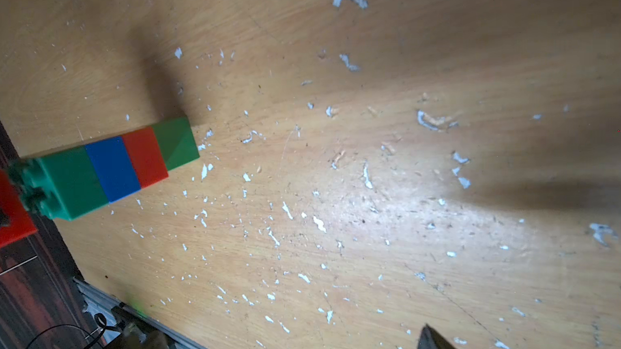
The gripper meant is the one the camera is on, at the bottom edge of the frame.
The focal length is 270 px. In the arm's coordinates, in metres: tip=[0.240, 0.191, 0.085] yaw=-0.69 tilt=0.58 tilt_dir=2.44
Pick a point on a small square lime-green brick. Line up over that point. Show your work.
Small square lime-green brick: pixel (174, 135)
Going straight down, the gripper lands at: (364, 230)
Gap right in the picture: about -0.135 m
Gap up in the picture: about 0.036 m
Picture right, in the arm's axes = (cos(yaw), sin(yaw)) = (cos(-0.69), sin(-0.69)) = (0.771, -0.637)
Picture up, in the arm's axes = (-sin(yaw), cos(yaw)) = (0.637, 0.771)
Move = gap right * picture right + gap up * picture up = -0.135 * (0.771, -0.637) + 0.036 * (0.637, 0.771) = (-0.081, 0.114) m
New position = tip + move = (0.240, 0.191) + (-0.081, 0.114) = (0.159, 0.305) m
Length of the move = sqrt((-0.081)^2 + 0.114^2) = 0.140 m
Lined up before moving (within 0.02 m)? 0.140 >= 0.02, so no
